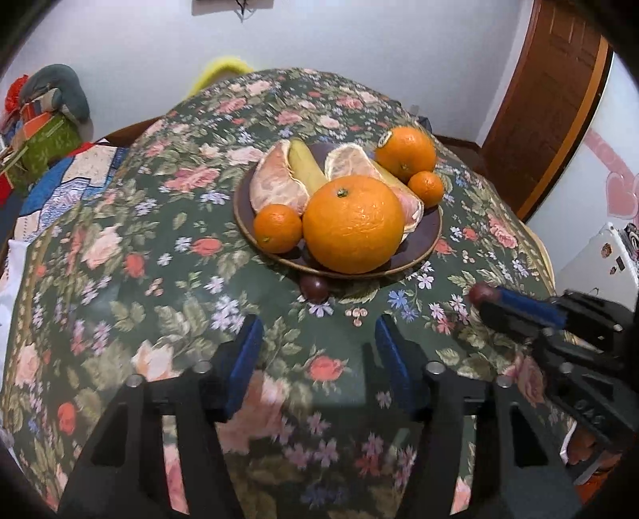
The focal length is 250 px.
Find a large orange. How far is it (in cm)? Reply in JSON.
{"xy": [354, 218], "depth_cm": 13.4}
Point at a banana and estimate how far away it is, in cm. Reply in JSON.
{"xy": [304, 170], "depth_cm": 20.4}
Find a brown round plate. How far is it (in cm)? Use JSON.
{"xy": [418, 246], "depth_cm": 18.7}
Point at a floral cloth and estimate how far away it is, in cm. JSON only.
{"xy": [147, 274], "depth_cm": 15.2}
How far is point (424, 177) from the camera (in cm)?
20.5
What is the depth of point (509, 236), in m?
0.27
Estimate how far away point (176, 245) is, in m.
0.17
